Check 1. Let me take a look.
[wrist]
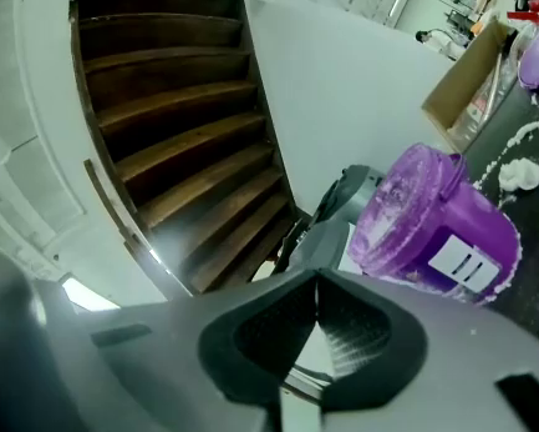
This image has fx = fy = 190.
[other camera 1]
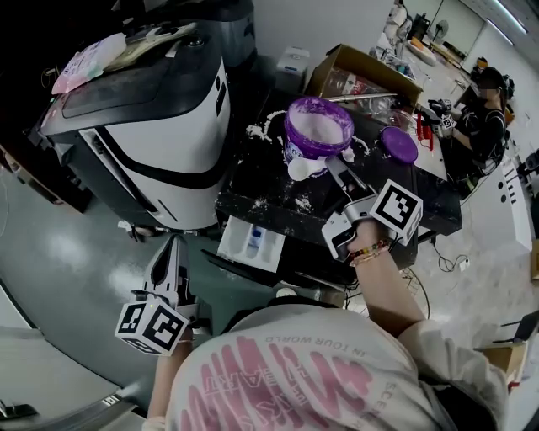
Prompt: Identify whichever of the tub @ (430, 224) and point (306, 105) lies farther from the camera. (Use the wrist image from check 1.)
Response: point (306, 105)

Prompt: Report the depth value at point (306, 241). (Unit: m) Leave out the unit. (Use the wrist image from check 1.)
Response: 0.58

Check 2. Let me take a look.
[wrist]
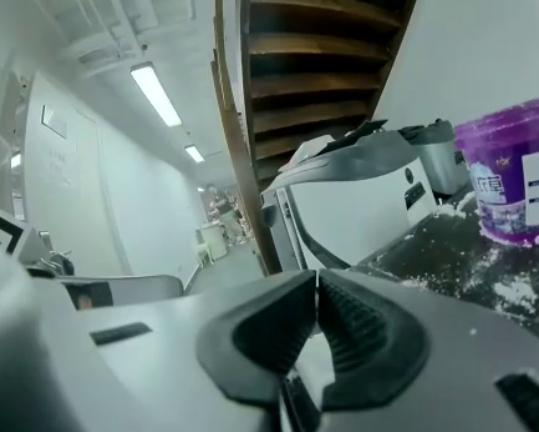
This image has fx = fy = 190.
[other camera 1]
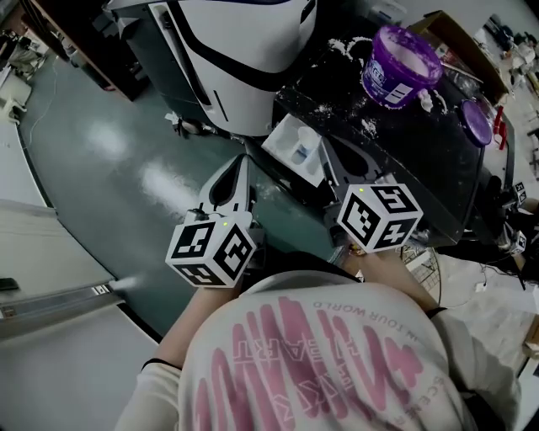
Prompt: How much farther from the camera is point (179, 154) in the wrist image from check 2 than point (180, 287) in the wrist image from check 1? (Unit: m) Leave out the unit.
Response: 2.91

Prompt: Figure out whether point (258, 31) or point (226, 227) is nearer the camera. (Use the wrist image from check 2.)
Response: point (258, 31)

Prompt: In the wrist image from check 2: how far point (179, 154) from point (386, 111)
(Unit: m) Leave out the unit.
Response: 4.56

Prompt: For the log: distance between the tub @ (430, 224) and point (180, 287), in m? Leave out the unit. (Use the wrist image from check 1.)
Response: 1.72

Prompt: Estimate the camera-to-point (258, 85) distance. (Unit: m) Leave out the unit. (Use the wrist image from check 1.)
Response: 1.35

